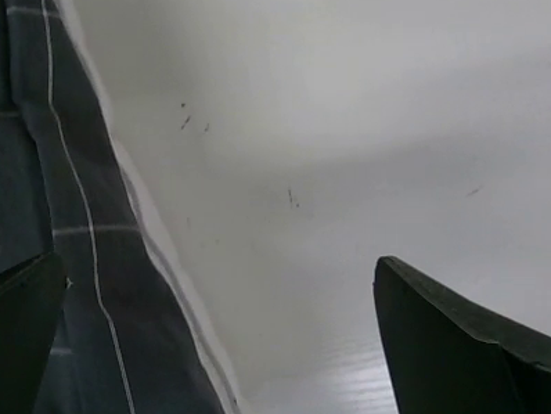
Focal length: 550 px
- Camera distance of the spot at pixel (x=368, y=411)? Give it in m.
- Its depth is about 0.379 m.
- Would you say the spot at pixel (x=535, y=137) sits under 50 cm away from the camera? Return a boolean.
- true
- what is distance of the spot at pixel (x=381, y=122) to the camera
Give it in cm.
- Somewhere near 36.4 cm.
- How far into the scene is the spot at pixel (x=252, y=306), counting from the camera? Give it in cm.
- About 36.9 cm from the camera.
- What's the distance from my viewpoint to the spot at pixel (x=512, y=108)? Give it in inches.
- About 14.5 in.
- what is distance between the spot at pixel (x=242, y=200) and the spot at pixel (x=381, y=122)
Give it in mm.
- It comes to 105 mm.
